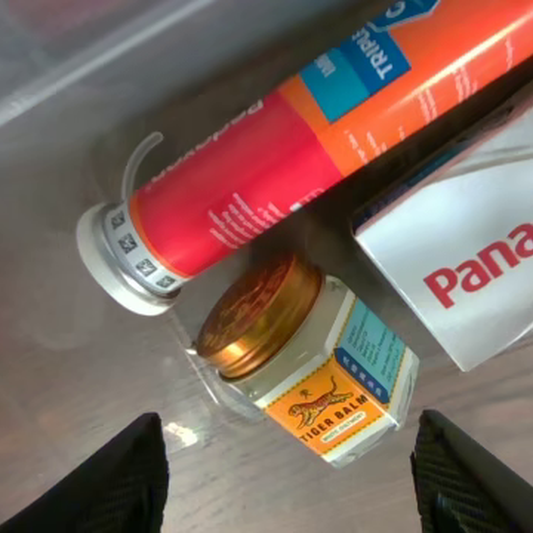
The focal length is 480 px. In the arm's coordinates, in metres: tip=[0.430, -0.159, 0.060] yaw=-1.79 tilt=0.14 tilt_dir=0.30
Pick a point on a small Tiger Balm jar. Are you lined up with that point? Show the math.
Small Tiger Balm jar: pixel (316, 363)
Going straight down, the gripper lands at: (296, 374)
Offset right in the picture ≈ 0.005 m
Offset up in the picture ≈ 0.003 m
Picture right, in the arm's axes = (cos(yaw), sin(yaw)) = (cos(-1.79), sin(-1.79)) = (-0.217, -0.976)
Picture up, in the arm's axes = (-sin(yaw), cos(yaw)) = (0.976, -0.217)
Move = offset right × picture right + offset up × picture up = 0.005 × (-0.217, -0.976) + 0.003 × (0.976, -0.217) = (0.002, -0.006) m
Target = tip + move = (0.430, -0.159) + (0.002, -0.006) = (0.432, -0.165) m
Length of the move = √(0.002² + (-0.006)²) = 0.006 m
Lined up (within 0.02 m)? 0.006 < 0.02, so yes
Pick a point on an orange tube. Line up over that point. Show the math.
Orange tube: pixel (367, 131)
Going straight down, the gripper lands at: (296, 374)
Offset right in the picture ≈ 0.015 m
Offset up in the picture ≈ 0.057 m
Picture right, in the arm's axes = (cos(yaw), sin(yaw)) = (cos(-1.79), sin(-1.79)) = (-0.217, -0.976)
Picture up, in the arm's axes = (-sin(yaw), cos(yaw)) = (0.976, -0.217)
Move = offset right × picture right + offset up × picture up = 0.015 × (-0.217, -0.976) + 0.057 × (0.976, -0.217) = (0.052, -0.027) m
Target = tip + move = (0.430, -0.159) + (0.052, -0.027) = (0.482, -0.186) m
Length of the move = √(0.052² + (-0.027)²) = 0.059 m
Lined up before the move (within 0.02 m)? 0.059 ≥ 0.02, so no
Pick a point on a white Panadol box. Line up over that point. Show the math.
White Panadol box: pixel (530, 239)
Going straight down, the gripper lands at: (296, 374)
Offset right in the picture ≈ 0.055 m
Offset up in the picture ≈ 0.032 m
Picture right, in the arm's axes = (cos(yaw), sin(yaw)) = (cos(-1.79), sin(-1.79)) = (-0.217, -0.976)
Picture up, in the arm's axes = (-sin(yaw), cos(yaw)) = (0.976, -0.217)
Move = offset right × picture right + offset up × picture up = 0.055 × (-0.217, -0.976) + 0.032 × (0.976, -0.217) = (0.019, -0.061) m
Target = tip + move = (0.430, -0.159) + (0.019, -0.061) = (0.449, -0.220) m
Length of the move = √(0.019² + (-0.061)²) = 0.064 m
Lined up before the move (within 0.02 m)? 0.064 ≥ 0.02, so no
